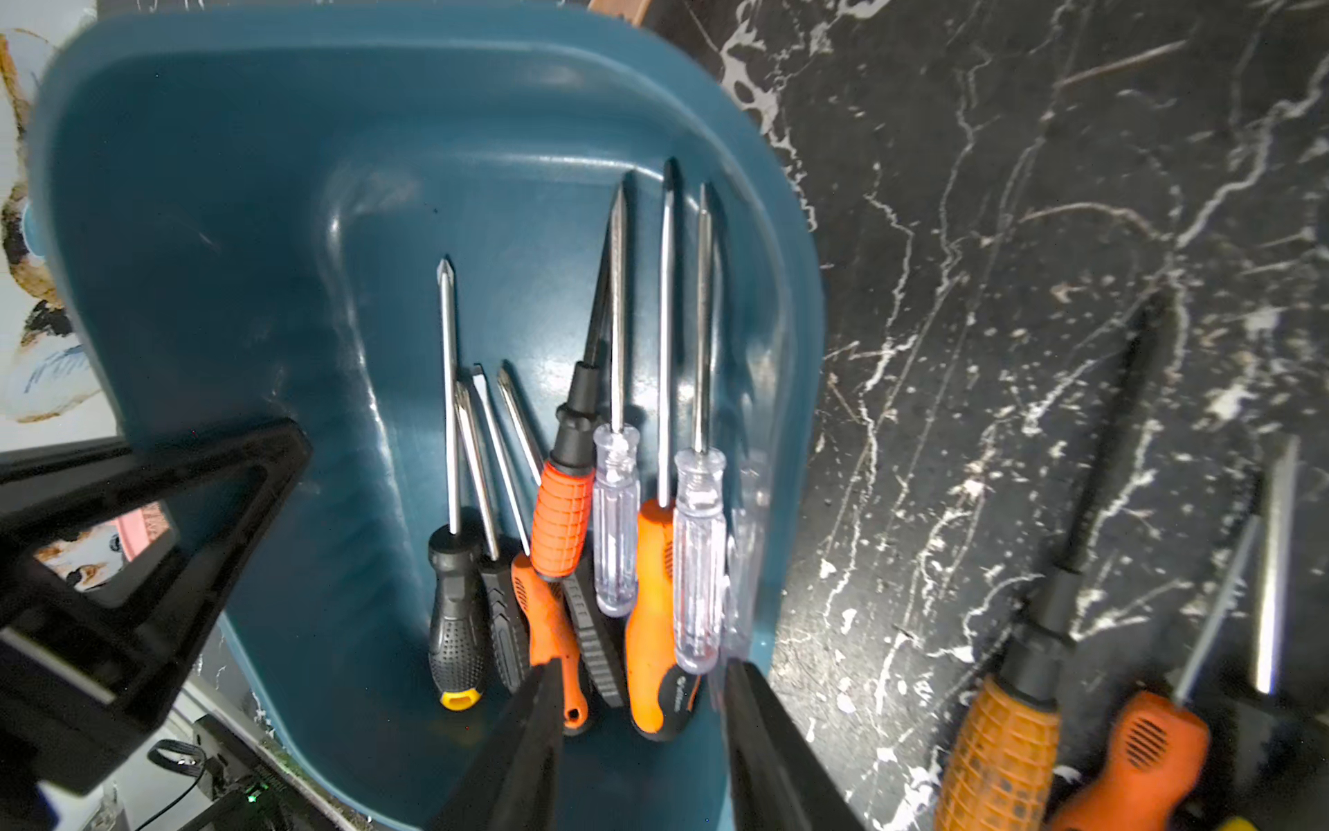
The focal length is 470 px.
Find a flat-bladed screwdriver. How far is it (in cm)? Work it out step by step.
Pixel: (616, 500)
Opposite edges: (613, 616), (623, 186)
Size in pixels = sqrt((623 - 613)^2 + (616 - 186)^2) = 430 px
Actual size ≈ 13.6 cm
Distance from the camera = focal length * actual size / size in pixels = 470 * 13.6 / 430 = 14.9 cm
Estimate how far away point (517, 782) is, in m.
0.062
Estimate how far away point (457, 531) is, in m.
0.190
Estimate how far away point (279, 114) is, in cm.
11.8
